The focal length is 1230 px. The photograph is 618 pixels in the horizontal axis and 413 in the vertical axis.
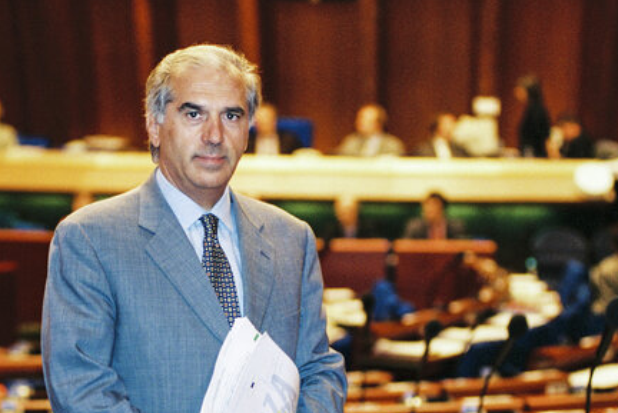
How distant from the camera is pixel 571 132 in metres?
10.9

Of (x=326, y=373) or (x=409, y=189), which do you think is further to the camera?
(x=409, y=189)

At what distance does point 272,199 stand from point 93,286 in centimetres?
782

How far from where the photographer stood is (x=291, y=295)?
2.28 meters

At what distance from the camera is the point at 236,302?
2212mm

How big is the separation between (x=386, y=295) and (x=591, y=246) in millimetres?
2944

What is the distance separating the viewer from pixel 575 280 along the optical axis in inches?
335

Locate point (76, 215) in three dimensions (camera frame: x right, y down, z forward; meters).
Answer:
(-0.41, 0.01, 2.16)

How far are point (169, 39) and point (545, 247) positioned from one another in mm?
6284

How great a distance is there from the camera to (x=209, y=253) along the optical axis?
7.30 feet

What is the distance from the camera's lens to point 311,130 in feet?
43.9

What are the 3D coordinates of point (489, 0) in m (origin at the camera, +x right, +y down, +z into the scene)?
(1.94, -2.21, 13.41)

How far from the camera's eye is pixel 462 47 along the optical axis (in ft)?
46.8

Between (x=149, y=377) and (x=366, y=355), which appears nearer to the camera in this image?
(x=149, y=377)

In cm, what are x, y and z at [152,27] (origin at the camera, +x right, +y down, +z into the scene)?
(-177, -202, 1385)

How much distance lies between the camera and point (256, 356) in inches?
82.0

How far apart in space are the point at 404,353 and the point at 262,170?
4.09m

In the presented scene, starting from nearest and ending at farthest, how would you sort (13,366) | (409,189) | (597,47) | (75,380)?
1. (75,380)
2. (13,366)
3. (409,189)
4. (597,47)

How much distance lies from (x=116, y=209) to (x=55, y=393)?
35 cm

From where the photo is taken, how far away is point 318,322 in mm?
2364

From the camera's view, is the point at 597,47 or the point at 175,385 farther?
the point at 597,47

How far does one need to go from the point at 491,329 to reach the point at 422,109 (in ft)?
26.9

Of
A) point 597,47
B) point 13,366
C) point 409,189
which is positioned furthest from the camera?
point 597,47
